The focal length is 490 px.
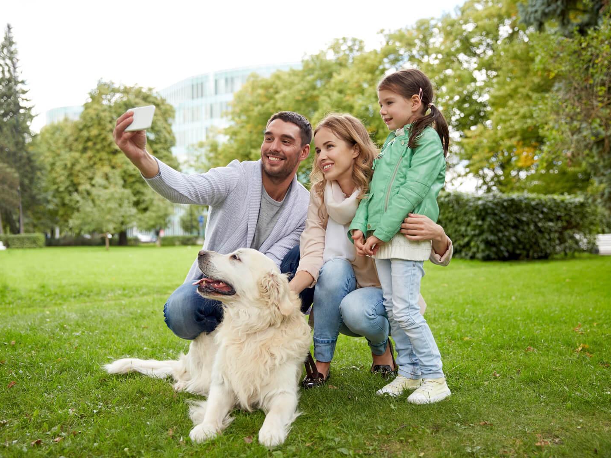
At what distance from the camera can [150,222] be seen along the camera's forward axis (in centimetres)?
3455

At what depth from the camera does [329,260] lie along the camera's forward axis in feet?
11.4

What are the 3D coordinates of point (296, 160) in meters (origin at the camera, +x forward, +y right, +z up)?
(3.91, -0.07, 0.54)

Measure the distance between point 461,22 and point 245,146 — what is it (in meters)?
11.0

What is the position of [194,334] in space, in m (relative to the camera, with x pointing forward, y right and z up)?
(3.49, -0.79, -0.75)

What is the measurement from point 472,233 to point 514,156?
246 inches

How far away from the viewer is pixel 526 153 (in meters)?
17.0

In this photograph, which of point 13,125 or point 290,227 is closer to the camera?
point 290,227

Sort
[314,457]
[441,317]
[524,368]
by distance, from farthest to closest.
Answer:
[441,317]
[524,368]
[314,457]

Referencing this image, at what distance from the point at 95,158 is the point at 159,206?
5552 mm

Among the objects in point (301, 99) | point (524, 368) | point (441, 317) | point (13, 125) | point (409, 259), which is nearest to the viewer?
point (409, 259)

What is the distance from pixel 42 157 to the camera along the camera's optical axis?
39413 mm

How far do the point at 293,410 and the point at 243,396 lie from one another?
0.31 meters

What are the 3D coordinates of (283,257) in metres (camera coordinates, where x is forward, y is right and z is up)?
(3.78, -0.17, -0.22)

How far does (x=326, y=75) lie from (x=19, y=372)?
21296 mm

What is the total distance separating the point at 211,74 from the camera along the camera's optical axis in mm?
68496

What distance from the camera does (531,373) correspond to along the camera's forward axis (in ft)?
12.0

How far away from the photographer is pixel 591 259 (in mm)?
13831

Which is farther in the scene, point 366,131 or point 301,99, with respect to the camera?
point 301,99

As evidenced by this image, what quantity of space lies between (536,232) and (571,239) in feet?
5.92

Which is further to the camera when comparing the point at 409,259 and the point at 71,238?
the point at 71,238

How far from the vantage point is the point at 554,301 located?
7.09m

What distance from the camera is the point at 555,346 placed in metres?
4.50
